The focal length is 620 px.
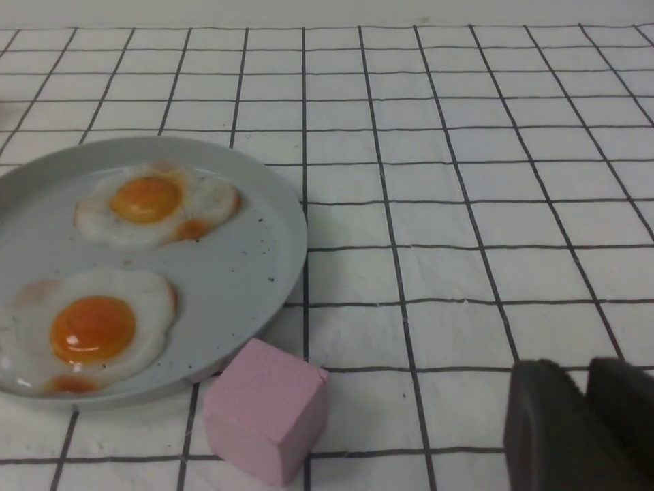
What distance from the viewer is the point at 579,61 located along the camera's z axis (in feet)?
1.637

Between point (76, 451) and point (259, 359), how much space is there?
3.33 inches

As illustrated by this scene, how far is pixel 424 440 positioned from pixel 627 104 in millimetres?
322

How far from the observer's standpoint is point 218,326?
29.3 cm

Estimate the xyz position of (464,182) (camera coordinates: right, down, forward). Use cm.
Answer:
(8.5, -3.9, 38.3)

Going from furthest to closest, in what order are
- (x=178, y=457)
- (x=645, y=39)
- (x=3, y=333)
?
(x=645, y=39) → (x=3, y=333) → (x=178, y=457)

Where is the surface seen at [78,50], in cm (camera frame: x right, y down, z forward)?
(-20.1, -15.7, 50.4)

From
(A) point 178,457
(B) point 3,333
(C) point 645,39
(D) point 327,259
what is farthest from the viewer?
(C) point 645,39

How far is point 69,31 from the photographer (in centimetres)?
52.7

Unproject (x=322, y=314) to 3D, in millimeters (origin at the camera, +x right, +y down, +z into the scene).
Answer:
(-2, 34, 303)

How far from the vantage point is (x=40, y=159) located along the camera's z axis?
0.356 meters

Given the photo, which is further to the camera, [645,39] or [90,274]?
[645,39]

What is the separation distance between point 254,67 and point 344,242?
0.691 feet

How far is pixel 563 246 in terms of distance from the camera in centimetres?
34.2

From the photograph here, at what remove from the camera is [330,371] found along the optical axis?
278 mm

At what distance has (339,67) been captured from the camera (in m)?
0.488

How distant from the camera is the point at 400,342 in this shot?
291 millimetres

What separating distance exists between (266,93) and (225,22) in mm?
118

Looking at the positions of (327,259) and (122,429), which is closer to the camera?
(122,429)

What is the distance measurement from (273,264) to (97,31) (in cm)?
32.6

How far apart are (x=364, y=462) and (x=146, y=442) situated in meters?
0.089

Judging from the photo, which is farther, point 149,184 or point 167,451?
point 149,184

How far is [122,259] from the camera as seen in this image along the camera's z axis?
0.321 metres
